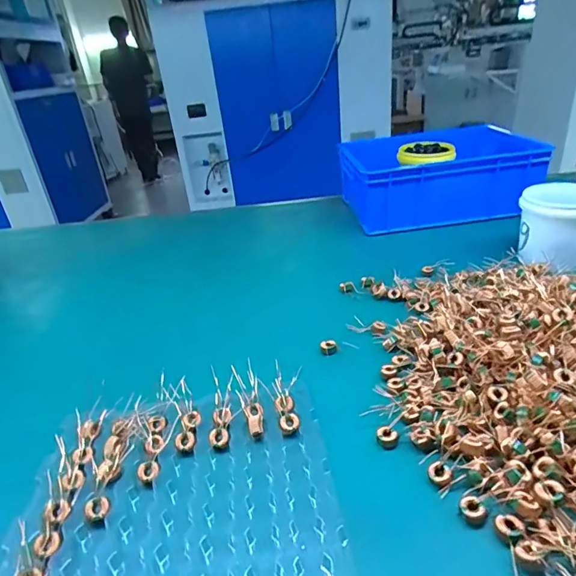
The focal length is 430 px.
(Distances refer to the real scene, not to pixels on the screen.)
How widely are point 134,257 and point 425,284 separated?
34.05 inches

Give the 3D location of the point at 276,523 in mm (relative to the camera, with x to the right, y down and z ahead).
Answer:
(-10, 204, 369)

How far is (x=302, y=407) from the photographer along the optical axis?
1.590 ft

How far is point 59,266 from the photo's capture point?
3.703ft

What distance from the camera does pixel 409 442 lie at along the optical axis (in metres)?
0.430

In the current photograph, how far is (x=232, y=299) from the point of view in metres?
1.374

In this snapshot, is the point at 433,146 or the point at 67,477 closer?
the point at 67,477

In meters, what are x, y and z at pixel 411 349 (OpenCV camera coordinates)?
(0.159, 0.078, 0.545)

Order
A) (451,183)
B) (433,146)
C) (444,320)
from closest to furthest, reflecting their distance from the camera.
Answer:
(444,320), (451,183), (433,146)

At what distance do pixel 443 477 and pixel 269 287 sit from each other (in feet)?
3.348

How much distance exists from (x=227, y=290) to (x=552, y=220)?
3.006ft

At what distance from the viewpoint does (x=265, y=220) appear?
1.250 meters

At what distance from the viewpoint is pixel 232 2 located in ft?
6.382

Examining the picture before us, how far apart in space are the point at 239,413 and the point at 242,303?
3.016 ft

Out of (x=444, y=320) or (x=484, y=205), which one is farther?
(x=484, y=205)

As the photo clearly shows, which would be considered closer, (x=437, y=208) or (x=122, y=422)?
(x=122, y=422)

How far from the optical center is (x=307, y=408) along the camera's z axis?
483 mm

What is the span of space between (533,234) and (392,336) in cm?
34.9

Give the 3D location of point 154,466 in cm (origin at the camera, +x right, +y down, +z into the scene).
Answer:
(-13.3, 17.9, 42.6)

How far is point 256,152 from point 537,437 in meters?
2.376

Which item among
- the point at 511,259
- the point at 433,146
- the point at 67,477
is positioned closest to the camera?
the point at 67,477

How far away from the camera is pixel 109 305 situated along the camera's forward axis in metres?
1.301

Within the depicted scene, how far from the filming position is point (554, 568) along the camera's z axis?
31.6 cm
